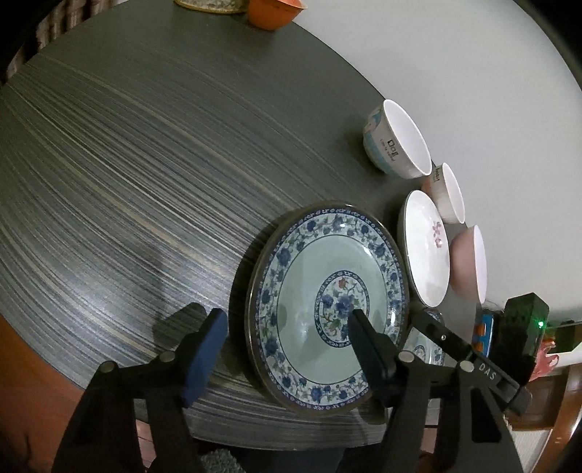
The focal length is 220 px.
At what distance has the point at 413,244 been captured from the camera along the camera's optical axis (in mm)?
294

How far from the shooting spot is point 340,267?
8.21 inches

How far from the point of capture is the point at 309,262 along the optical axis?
19.1cm

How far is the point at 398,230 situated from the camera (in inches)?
10.24

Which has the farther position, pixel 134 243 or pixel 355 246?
pixel 355 246

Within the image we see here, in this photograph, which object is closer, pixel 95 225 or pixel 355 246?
pixel 95 225

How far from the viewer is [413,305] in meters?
0.269

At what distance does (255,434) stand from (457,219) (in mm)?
409

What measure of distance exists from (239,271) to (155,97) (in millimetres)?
187

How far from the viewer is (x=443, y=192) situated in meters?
0.288

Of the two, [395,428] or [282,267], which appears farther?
[282,267]

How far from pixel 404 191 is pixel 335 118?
159mm

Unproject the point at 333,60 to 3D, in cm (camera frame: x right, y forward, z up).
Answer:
(8.5, 29.5, 34.8)

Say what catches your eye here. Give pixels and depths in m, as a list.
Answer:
- dark striped round table [127,163]: 0.136 m
- blue floral plate [324,305]: 0.196 m

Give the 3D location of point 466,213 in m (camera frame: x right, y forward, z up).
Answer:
(0.516, 0.489, 0.107)

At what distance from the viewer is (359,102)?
30.1 centimetres

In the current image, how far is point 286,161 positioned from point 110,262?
0.594 ft

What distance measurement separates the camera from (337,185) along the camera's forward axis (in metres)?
0.238
